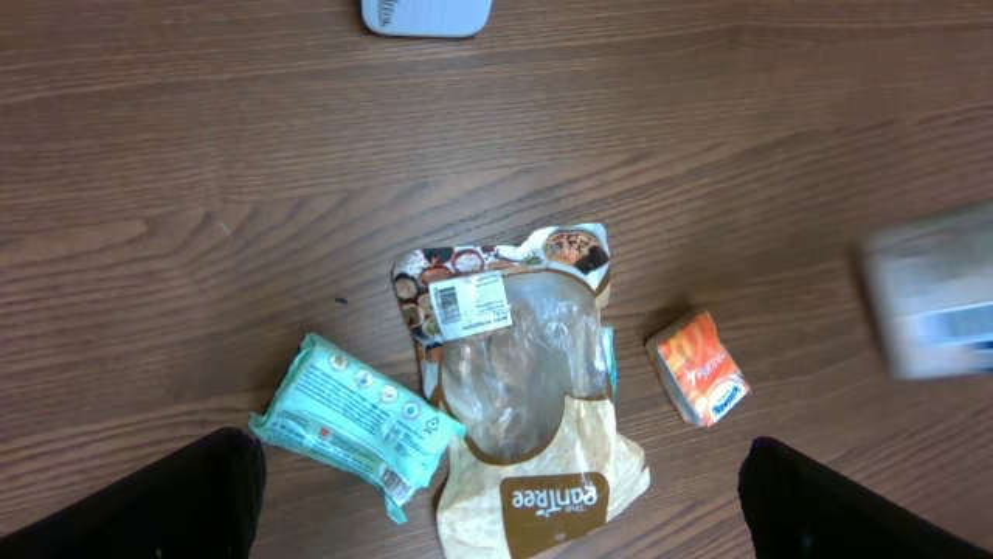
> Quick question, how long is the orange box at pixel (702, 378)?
0.077 meters.
